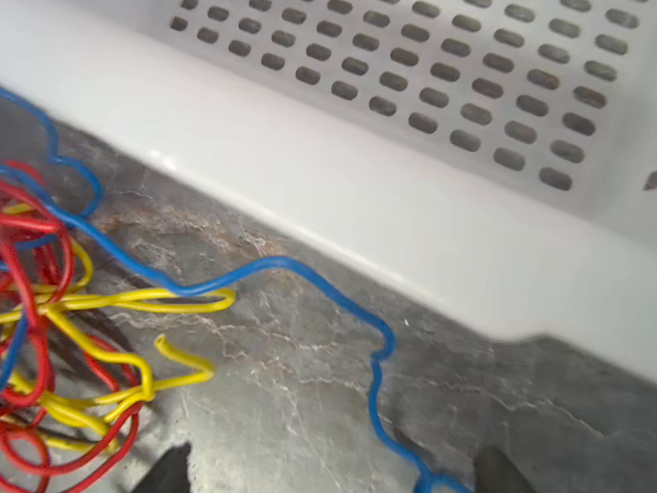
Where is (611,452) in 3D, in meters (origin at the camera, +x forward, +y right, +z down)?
(0.145, 0.086, 0.057)

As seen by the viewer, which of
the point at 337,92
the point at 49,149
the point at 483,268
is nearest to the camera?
the point at 483,268

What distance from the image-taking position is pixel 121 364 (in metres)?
0.177

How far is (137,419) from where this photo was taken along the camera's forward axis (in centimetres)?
17.4

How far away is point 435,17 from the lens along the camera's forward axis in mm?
164

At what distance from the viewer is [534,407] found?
0.151m

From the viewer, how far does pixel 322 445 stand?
0.536 feet

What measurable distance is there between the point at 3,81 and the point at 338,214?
0.065m

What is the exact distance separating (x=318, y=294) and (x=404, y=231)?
0.111 m

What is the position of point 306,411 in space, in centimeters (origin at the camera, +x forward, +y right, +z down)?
(16.6, -0.7, 5.3)

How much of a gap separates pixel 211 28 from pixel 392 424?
0.514 feet

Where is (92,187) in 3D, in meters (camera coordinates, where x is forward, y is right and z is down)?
(0.194, -0.099, -0.024)

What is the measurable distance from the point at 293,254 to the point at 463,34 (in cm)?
9.6

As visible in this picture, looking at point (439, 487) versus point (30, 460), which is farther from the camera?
point (30, 460)

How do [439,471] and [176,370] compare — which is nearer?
[439,471]

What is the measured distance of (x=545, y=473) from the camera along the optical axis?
0.149m

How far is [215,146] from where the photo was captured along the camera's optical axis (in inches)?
2.68

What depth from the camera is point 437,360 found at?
15.9cm

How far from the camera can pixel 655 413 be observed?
14.4 cm

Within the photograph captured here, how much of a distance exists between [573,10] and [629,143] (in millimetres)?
48

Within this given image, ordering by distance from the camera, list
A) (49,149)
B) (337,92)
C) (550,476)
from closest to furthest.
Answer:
(550,476), (337,92), (49,149)

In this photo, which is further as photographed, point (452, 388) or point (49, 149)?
point (49, 149)
